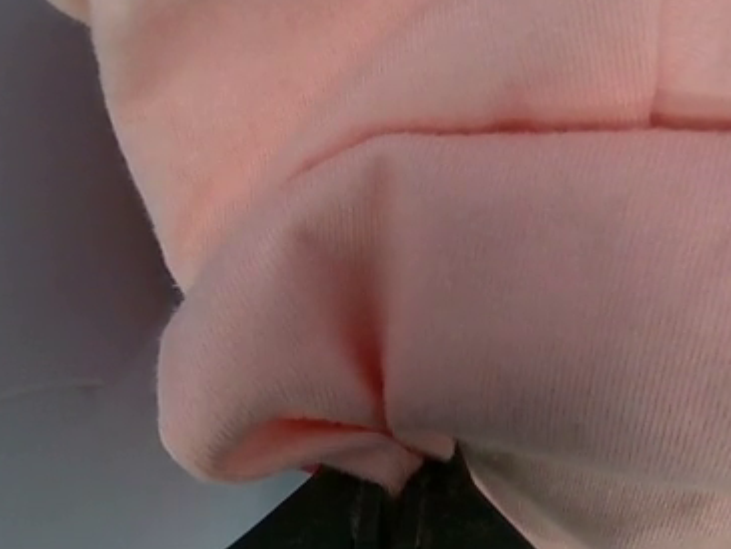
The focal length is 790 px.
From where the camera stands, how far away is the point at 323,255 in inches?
4.28

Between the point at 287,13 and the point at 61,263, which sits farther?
the point at 61,263

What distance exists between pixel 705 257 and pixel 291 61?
63mm

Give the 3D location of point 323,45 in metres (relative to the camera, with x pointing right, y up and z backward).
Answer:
(-0.006, 0.032, -0.114)

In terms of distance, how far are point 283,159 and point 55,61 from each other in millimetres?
48

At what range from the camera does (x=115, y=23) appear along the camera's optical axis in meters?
0.109

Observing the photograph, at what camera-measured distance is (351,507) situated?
9.4 centimetres

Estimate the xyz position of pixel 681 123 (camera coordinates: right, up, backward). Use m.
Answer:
(0.045, 0.021, -0.108)

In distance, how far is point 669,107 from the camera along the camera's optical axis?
0.108 meters

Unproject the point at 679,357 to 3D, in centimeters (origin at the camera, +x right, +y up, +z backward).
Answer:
(4.0, -1.1, -9.7)

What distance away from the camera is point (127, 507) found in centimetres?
17.5

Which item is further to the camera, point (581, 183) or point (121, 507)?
point (121, 507)

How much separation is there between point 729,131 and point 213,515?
0.153m

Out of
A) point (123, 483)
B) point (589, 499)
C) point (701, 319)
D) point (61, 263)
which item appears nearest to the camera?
point (701, 319)

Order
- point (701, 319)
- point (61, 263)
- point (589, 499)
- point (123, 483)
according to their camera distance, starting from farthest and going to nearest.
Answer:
point (123, 483) > point (61, 263) > point (589, 499) > point (701, 319)

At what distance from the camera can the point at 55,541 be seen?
0.519 feet

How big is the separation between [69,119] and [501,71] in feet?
0.251

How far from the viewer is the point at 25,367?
144mm

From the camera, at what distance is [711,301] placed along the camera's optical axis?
9.6 centimetres

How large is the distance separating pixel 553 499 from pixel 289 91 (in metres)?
0.074

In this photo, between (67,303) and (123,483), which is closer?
(67,303)

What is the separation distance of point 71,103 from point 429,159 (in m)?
0.068

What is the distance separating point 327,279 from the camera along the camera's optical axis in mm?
109
